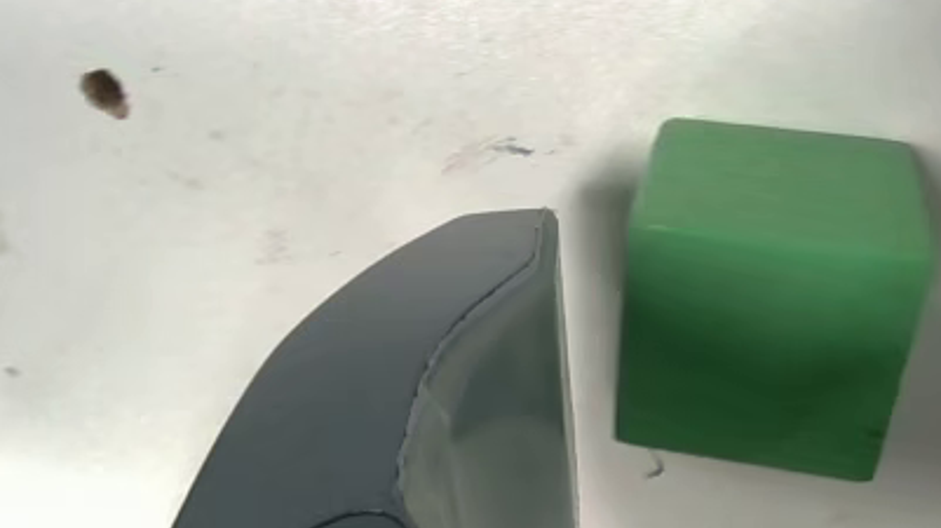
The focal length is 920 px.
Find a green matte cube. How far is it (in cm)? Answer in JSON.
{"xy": [773, 303], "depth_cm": 12.3}
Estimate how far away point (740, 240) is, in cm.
12.0
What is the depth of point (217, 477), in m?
0.081
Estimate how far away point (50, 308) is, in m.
0.216
